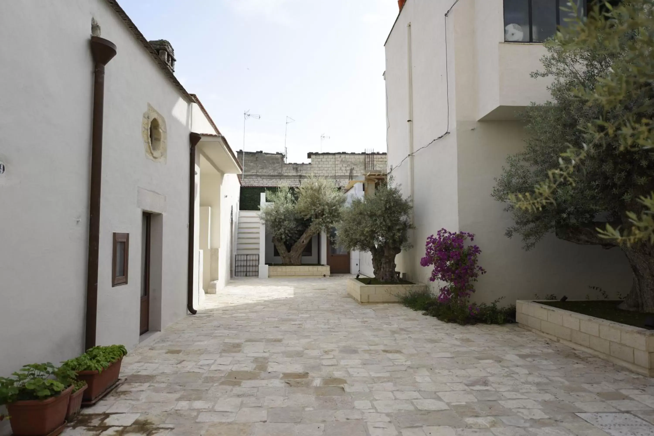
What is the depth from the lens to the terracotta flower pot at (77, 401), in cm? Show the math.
Edge pixels: (81, 381), (69, 421)
True span across the view ≈ 33.1 cm
Span in pixels = √((81 − 69)² + (421 − 381)²) = 42 px
Focal length ≈ 440 px
Depth = focal length × true span / span in pixels = 440 × 33.1 / 42 = 346.8 cm
